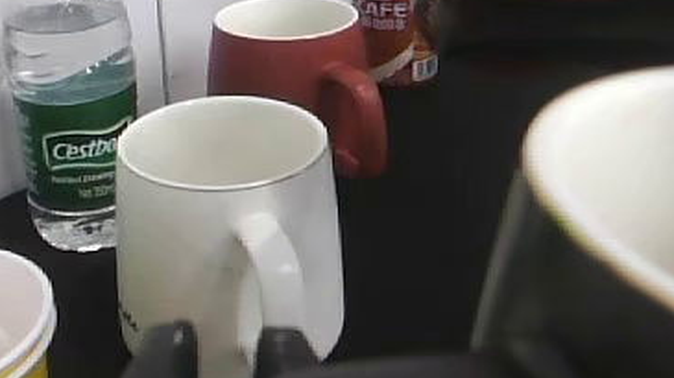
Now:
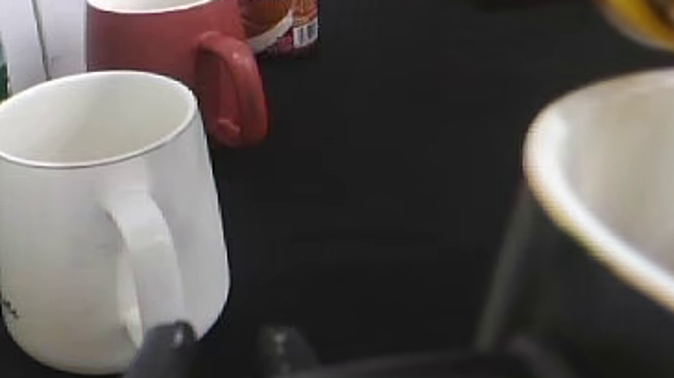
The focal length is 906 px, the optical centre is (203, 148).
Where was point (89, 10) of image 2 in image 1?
[216, 33]
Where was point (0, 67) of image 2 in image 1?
[131, 83]
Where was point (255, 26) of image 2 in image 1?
[375, 58]
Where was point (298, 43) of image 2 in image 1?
[417, 77]
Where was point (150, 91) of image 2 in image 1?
[282, 120]
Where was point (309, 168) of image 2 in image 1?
[427, 207]
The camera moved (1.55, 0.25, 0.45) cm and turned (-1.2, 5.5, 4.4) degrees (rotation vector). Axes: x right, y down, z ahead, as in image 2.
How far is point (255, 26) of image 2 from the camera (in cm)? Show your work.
Match in image 1: (375, 58)
Lens distortion: small
Without the rotation = (375, 58) rotated by (1.2, -5.5, -4.4) degrees = (279, 31)
Shift in x = 279 − 255 = 24 px
Pixels from centre = 279 − 203 = 76 px
Depth = (focal length × move right − pixels from centre × move ahead) / shift = (906 × 1.55 − 76 × 0.45) / 24 = (1404.3 − 34.2) / 24 = 1370.1 / 24 = 57.1 cm
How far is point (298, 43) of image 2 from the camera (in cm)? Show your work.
Match in image 1: (417, 77)
Lens distortion: small
Without the rotation = (417, 77) rotated by (1.2, -5.5, -4.4) degrees = (321, 47)
Shift in x = 321 − 298 = 23 px
Pixels from centre = 321 − 203 = 118 px
Depth = (focal length × move right − pixels from centre × move ahead) / shift = (906 × 1.55 − 118 × 0.45) / 23 = (1404.3 − 53.1) / 23 = 1351.2 / 23 = 58.7 cm
